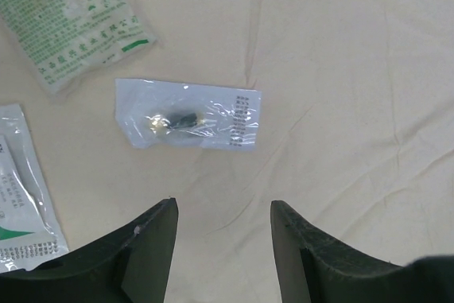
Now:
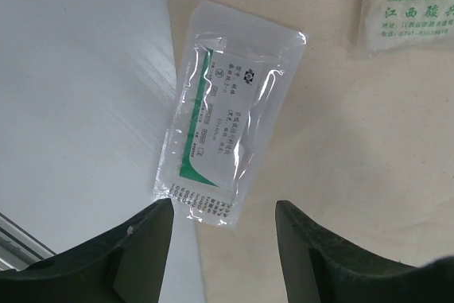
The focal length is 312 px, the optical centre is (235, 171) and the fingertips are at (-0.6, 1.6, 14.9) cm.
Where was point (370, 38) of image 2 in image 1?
[46, 88]
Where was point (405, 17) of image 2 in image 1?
[51, 69]
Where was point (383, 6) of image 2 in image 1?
[36, 69]
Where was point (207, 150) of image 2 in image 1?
[6, 211]
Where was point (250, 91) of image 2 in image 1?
[6, 156]
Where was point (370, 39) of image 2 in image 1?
[47, 89]
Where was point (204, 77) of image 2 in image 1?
out of view
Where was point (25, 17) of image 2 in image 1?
out of view
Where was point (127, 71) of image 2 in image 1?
out of view
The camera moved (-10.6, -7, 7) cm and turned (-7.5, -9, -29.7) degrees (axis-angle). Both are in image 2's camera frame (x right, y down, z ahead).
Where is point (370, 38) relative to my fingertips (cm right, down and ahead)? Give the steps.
In image 1: (46, 88)
Lens distortion: small
With the camera's turn undone = (46, 88) rotated by (7.5, 9, 29.7) degrees = (170, -20)
Disparity in x = 170 - 370 = -200 px
Pixels from centre = 170 - 235 = -65 px
Depth = (focal length * move right - pixels from centre * move ahead) / disparity = (312 * (-10.6) - (-65) * 7) / (-200) = (-3307.2 - (-455)) / (-200) = -2852.2 / (-200) = 14.3 cm
Right of the camera ~ 6.3 cm
Down from the camera ~ -6.2 cm
Offset = (right, down, depth) - fingertips = (6.3, -6.2, 14.3) - (-0.6, 1.6, 14.9) = (6.9, -7.8, -0.6) cm
Is that point where the fingertips would close? no
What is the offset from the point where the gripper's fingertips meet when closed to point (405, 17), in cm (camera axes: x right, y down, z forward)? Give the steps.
In image 1: (51, 69)
Lens distortion: small
With the camera's turn undone = (51, 69) rotated by (7.5, 9, 29.7) degrees = (183, -37)
Disparity in x = 183 - 405 = -222 px
Pixels from centre = 183 - 235 = -52 px
Depth = (focal length * move right - pixels from centre * move ahead) / disparity = (312 * (-10.6) - (-52) * 7) / (-222) = (-3307.2 - (-364)) / (-222) = -2943.2 / (-222) = 13.3 cm
Right of the camera = (x - centre x) * depth / focal length = (405 - 235) * 13.3 / 312 = 7.2 cm
Down from the camera = (y - centre y) * depth / focal length = (17 - 171) * 13.3 / 312 = -6.6 cm
Offset = (right, down, depth) - fingertips = (7.2, -6.6, 13.3) - (-0.6, 1.6, 14.9) = (7.8, -8.2, -1.6) cm
Is that point where the fingertips would close? no
